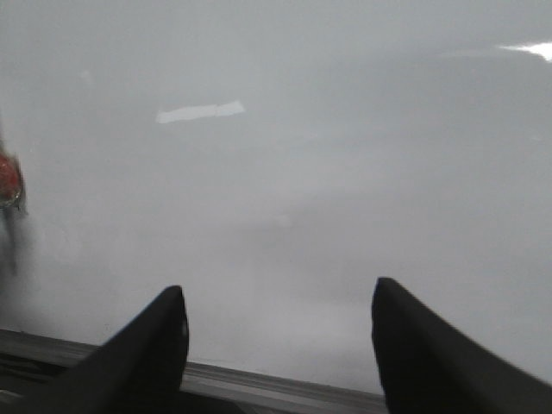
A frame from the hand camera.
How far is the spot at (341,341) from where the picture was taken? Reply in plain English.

Along the camera's viewing axis, the spot at (341,341) is 227mm out.

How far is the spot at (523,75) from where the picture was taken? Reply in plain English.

Along the camera's viewing axis, the spot at (523,75) is 164mm out.

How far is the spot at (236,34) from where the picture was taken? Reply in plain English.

Along the camera's viewing axis, the spot at (236,34) is 204mm out.

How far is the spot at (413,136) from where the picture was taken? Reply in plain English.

Along the camera's viewing axis, the spot at (413,136) is 185mm out.

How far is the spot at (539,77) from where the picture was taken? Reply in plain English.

Along the camera's viewing axis, the spot at (539,77) is 162mm out.

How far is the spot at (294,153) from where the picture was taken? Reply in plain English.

Along the camera's viewing axis, the spot at (294,153) is 208mm out.

